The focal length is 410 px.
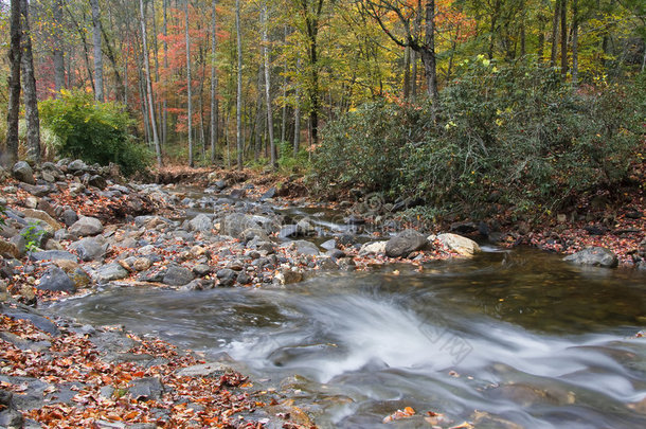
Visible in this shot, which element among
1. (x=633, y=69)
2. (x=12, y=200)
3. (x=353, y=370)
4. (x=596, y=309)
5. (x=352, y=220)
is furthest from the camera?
(x=633, y=69)

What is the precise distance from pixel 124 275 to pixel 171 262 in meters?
0.88

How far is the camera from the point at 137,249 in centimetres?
830

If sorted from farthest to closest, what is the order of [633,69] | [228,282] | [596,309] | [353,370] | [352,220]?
[633,69] → [352,220] → [228,282] → [596,309] → [353,370]

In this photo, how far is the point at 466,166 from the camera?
31.3ft

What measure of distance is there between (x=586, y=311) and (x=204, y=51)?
33.0 meters

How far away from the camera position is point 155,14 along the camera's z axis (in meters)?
32.9

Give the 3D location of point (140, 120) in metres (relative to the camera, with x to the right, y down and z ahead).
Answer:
(-17.98, -9.27, 40.44)

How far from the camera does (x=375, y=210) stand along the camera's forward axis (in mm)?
13320

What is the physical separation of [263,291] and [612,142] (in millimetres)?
8122

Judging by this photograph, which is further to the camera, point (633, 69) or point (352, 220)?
point (633, 69)

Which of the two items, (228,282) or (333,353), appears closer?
(333,353)

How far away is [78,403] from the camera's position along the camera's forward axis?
2844 mm

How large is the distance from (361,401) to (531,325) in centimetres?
310

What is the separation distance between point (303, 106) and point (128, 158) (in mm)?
8013

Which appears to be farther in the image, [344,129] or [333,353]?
[344,129]

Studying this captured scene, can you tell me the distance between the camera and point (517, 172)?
9133 millimetres

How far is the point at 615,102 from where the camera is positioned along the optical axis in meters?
9.36

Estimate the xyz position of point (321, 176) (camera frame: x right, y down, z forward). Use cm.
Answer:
(-6, -155, 1667)

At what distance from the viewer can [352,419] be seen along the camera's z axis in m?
3.42

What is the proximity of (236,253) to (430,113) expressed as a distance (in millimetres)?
6766

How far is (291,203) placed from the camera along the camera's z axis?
16922 millimetres

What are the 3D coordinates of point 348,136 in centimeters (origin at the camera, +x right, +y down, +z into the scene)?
(93, -281, 1474)
